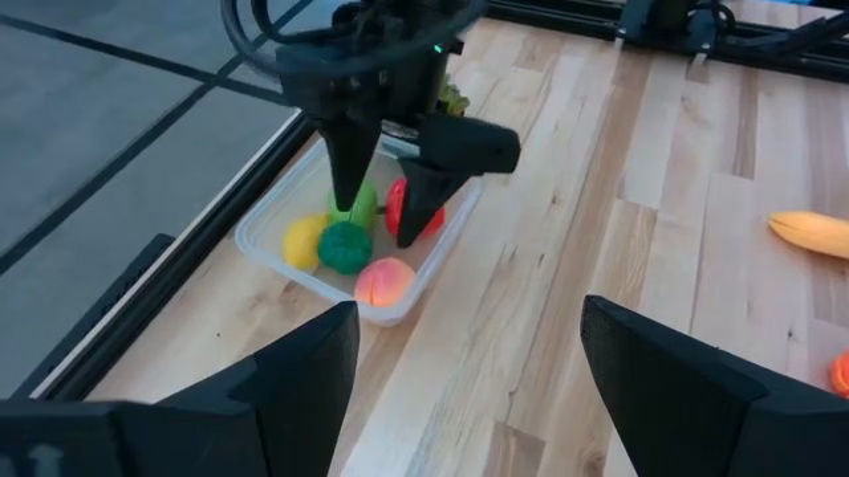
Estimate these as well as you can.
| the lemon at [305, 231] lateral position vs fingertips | 12.4 cm left |
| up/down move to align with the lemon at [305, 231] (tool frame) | 6.9 cm down |
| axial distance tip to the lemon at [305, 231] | 27.8 cm |
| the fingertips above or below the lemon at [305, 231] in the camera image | below |
